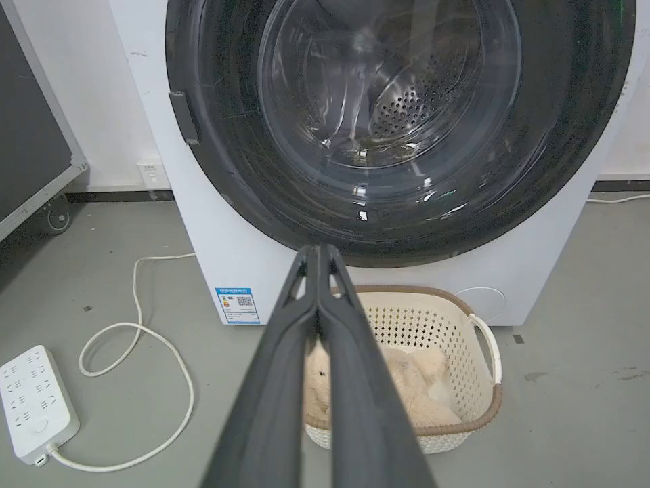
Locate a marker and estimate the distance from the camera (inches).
Not in the image
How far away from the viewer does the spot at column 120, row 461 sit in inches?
21.1 in
